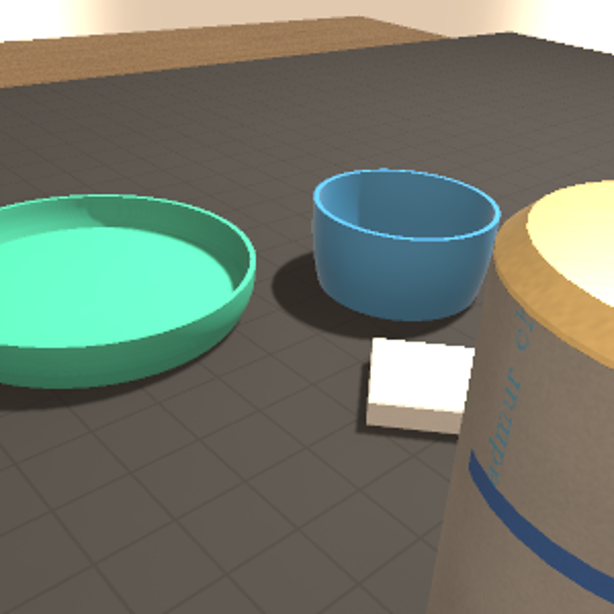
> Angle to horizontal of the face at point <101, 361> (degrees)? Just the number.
83
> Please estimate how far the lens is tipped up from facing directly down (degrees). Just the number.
60
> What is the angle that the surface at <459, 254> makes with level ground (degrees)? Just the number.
89
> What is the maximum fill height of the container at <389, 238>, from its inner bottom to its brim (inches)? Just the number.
1.5
